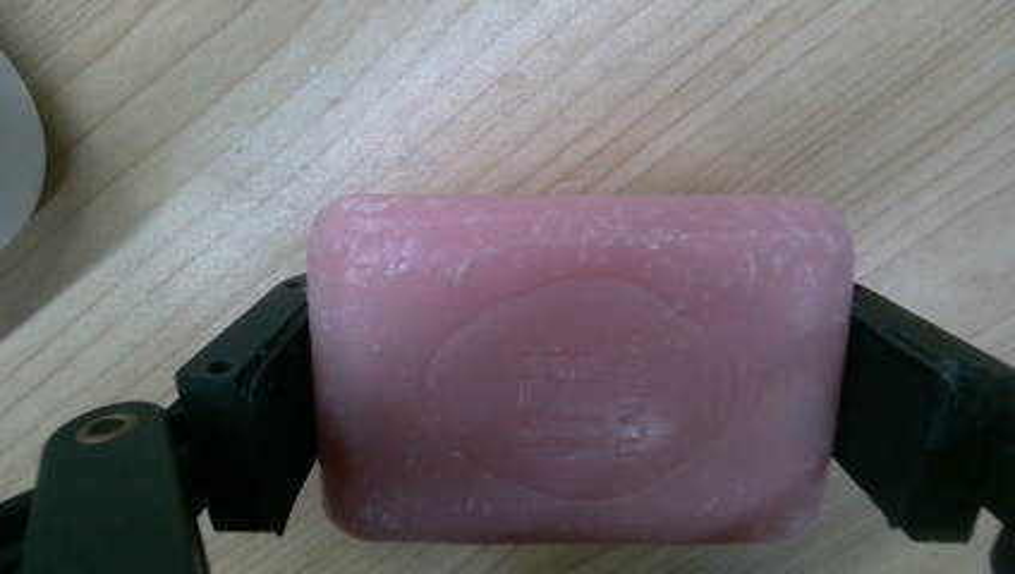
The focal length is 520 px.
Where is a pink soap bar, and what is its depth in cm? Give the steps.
Location: (580, 347)
Edge pixels: (314, 369), (839, 369)
Apparent span = 839 - 314 = 525 px
True span: about 6.9 cm
Depth = focal length * true span / apparent span = 520 * 6.9 / 525 = 6.8 cm
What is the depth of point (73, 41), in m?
0.09
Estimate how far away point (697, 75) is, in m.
0.09
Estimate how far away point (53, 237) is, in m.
0.10
